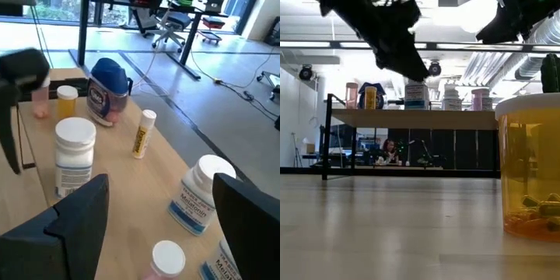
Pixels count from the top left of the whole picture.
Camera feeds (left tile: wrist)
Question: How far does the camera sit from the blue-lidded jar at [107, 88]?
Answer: 35.3 centimetres

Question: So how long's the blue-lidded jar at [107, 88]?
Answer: 9.5 centimetres

